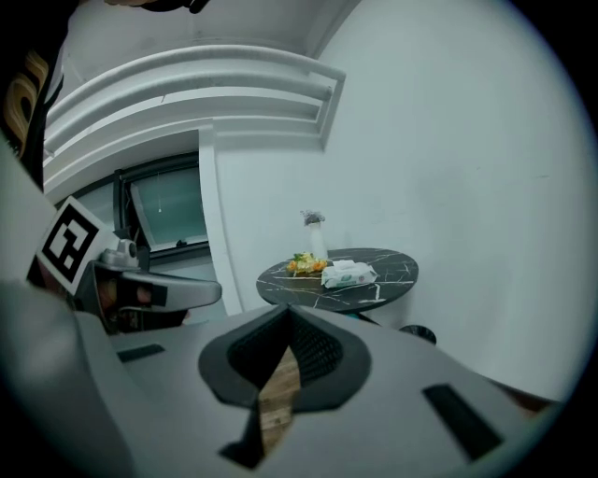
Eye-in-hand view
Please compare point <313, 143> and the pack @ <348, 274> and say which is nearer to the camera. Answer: the pack @ <348, 274>
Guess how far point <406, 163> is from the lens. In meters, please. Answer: approx. 0.569 meters
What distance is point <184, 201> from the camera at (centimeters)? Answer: approx. 114.4 centimeters
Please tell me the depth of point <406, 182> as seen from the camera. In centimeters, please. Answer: approx. 60.2 centimeters
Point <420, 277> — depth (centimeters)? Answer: approx. 61.5 centimeters
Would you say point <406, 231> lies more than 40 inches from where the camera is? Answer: no
